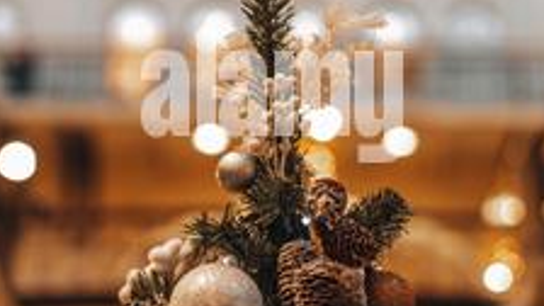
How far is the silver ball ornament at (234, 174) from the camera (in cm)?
205.1
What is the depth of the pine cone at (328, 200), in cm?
197.9
